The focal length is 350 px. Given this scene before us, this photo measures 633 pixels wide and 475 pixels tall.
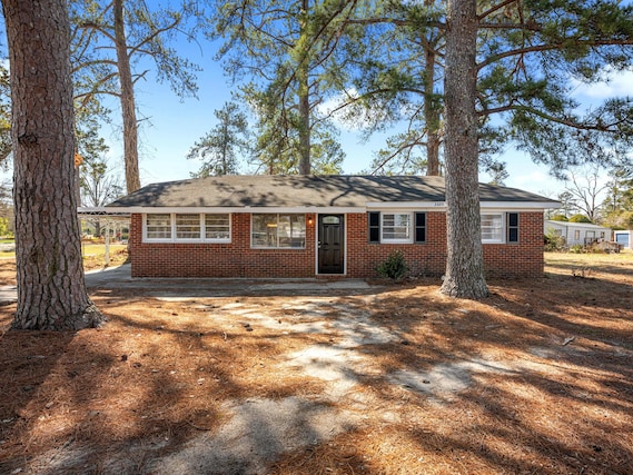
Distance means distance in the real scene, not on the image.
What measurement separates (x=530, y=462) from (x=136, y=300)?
722 centimetres

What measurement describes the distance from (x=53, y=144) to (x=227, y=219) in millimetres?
7124

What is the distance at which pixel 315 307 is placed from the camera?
23.3 feet

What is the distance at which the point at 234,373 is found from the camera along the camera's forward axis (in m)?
3.61

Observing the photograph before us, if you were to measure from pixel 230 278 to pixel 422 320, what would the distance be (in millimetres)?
7095

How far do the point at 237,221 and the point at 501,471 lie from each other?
1020 centimetres

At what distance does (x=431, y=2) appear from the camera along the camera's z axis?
11.4 m

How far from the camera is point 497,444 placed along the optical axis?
230 cm

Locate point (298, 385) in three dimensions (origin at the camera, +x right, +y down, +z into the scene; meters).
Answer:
(-0.17, 1.42, 3.33)

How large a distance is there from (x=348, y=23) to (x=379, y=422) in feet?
30.4

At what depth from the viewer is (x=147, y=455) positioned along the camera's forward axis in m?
2.24

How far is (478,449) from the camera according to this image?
223 cm

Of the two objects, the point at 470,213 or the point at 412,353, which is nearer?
the point at 412,353

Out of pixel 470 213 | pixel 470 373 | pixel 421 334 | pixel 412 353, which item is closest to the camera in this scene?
pixel 470 373

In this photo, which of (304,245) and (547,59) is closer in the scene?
(547,59)

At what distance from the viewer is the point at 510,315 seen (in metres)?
6.04

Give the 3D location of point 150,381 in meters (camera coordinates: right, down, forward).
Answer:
(-1.59, 1.38, 3.33)

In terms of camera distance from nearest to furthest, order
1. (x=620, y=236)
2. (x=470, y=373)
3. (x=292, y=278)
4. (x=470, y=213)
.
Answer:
(x=470, y=373)
(x=470, y=213)
(x=292, y=278)
(x=620, y=236)

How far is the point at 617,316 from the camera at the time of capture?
6.10m

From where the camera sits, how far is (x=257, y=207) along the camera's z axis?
35.5 feet

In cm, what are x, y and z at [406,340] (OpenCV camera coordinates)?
(126, 144, 481)

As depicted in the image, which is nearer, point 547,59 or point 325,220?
point 547,59

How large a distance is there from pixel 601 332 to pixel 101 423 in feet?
21.4
